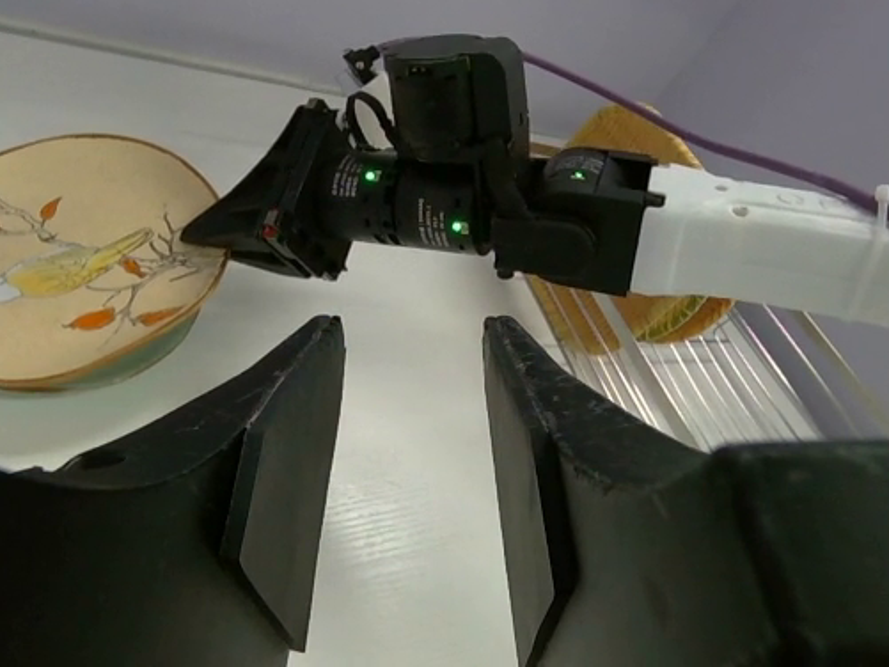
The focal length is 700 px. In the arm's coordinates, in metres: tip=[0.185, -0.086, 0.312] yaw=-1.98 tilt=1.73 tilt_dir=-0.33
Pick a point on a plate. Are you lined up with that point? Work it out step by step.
Plate: pixel (32, 268)
Going straight down, the gripper lands: below the image
Error right in the image ≈ -0.142 m
Error up in the image ≈ 0.229 m
Image right, in the arm's axes = (cos(yaw), sin(yaw)) = (cos(-1.98), sin(-1.98)) = (-0.398, -0.917)
Image up, in the arm's axes = (-sin(yaw), cos(yaw)) = (0.917, -0.398)
Move = error right · image right + error up · image up = -0.142 · (-0.398, -0.917) + 0.229 · (0.917, -0.398) = (0.267, 0.039) m
New position = tip + move = (0.185, -0.086) + (0.267, 0.039) = (0.452, -0.047) m
Length of the move = √(0.267² + 0.039²) = 0.270 m
Lined up (within 0.02 m)? 0.270 ≥ 0.02, so no
